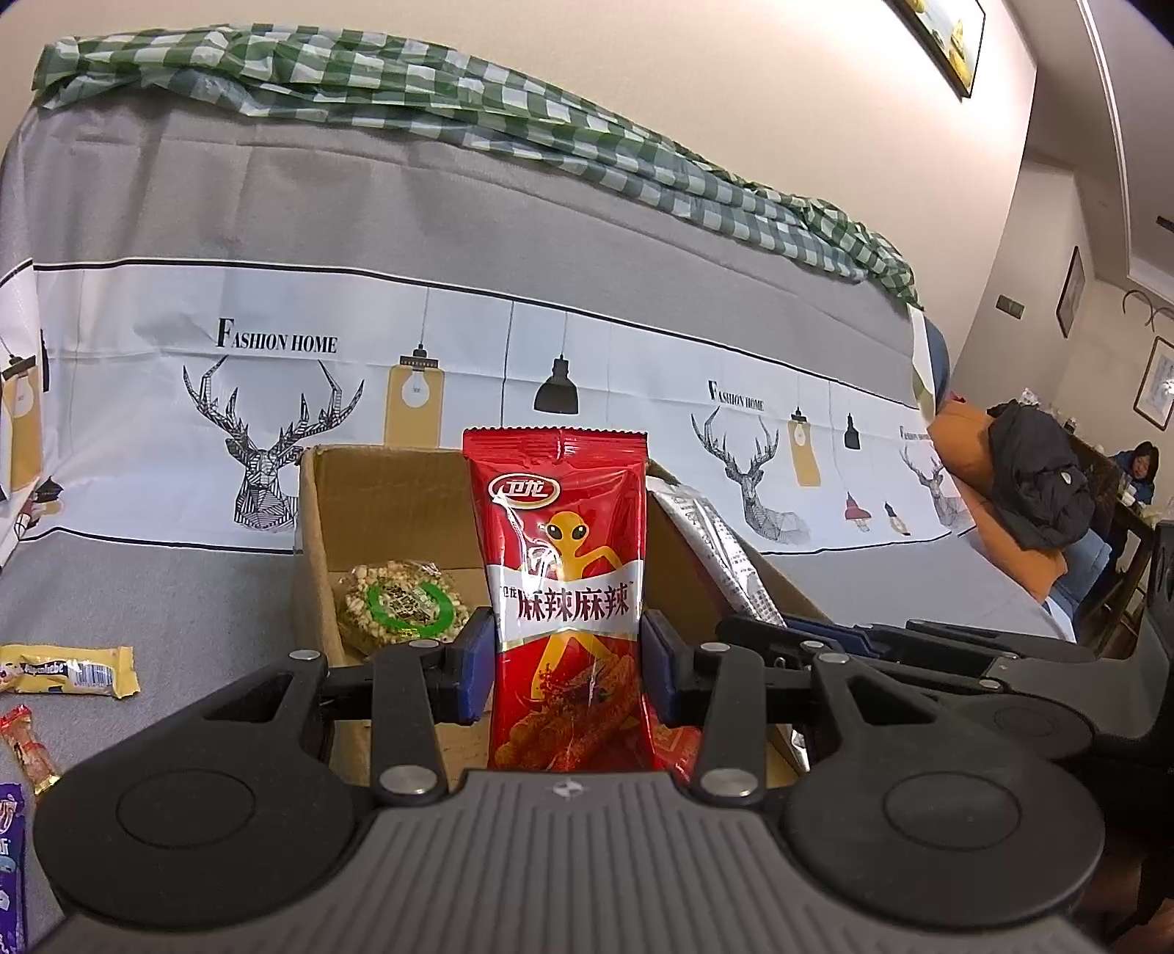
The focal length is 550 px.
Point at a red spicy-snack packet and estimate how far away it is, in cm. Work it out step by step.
Pixel: (556, 494)
Opposite edges: (491, 600), (640, 599)
Apparent size = sqrt((640 - 491)^2 + (600 - 599)^2) = 149 px
True size ≈ 4.3 cm
Depth = focal length * true size / apparent size = 550 * 4.3 / 149 = 15.9 cm
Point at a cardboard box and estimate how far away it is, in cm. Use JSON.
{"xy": [373, 505], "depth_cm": 35.5}
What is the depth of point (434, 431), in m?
0.57
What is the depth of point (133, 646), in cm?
26.3
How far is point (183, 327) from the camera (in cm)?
41.8
